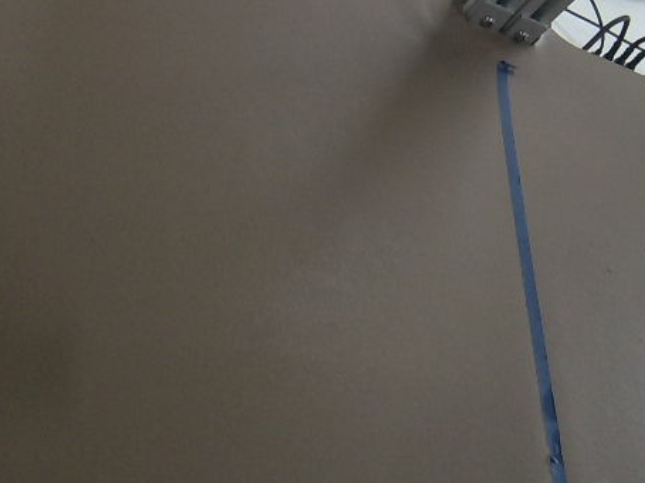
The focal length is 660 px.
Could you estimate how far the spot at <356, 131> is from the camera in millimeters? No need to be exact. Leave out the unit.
400
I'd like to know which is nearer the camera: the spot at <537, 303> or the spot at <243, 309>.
spot at <243, 309>
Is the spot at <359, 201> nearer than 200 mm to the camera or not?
No
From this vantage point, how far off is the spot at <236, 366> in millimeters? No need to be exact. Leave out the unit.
305
